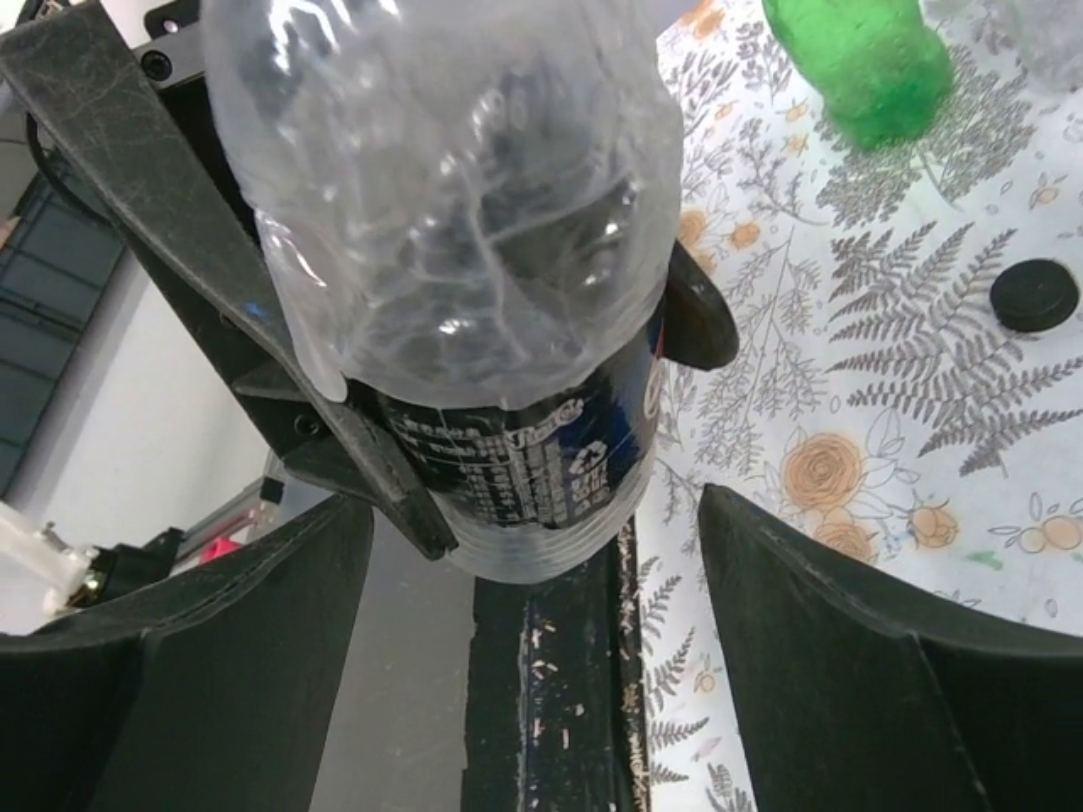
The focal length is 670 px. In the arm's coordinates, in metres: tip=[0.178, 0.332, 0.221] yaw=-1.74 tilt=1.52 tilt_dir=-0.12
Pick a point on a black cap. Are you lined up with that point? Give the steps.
Black cap: pixel (1036, 295)
Going straight down, the gripper lands at: (535, 498)
Gap right in the picture: about 0.108 m
Gap up in the picture: about 0.129 m
Picture right, in the arm's axes = (cos(yaw), sin(yaw)) = (cos(-1.74), sin(-1.74)) = (-0.168, -0.986)
Picture up, in the arm's axes = (-sin(yaw), cos(yaw)) = (0.986, -0.168)
Move = gap right * picture right + gap up * picture up = 0.108 * (-0.168, -0.986) + 0.129 * (0.986, -0.168) = (0.109, -0.128) m
Target = tip + move = (0.178, 0.332) + (0.109, -0.128) = (0.287, 0.204) m
Length of the move = sqrt(0.109^2 + (-0.128)^2) = 0.168 m
Lined up (within 0.02 m)? 0.168 >= 0.02, so no
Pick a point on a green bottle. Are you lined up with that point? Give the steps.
Green bottle: pixel (870, 54)
Going straight down, the gripper lands at: (535, 498)
Gap right in the picture: about 0.098 m
Gap up in the picture: about 0.257 m
Picture right, in the arm's axes = (cos(yaw), sin(yaw)) = (cos(-1.74), sin(-1.74)) = (-0.168, -0.986)
Picture up, in the arm's axes = (-sin(yaw), cos(yaw)) = (0.986, -0.168)
Move = gap right * picture right + gap up * picture up = 0.098 * (-0.168, -0.986) + 0.257 * (0.986, -0.168) = (0.237, -0.140) m
Target = tip + move = (0.178, 0.332) + (0.237, -0.140) = (0.415, 0.192) m
Length of the move = sqrt(0.237^2 + (-0.140)^2) = 0.275 m
Lined up (within 0.02 m)? 0.275 >= 0.02, so no
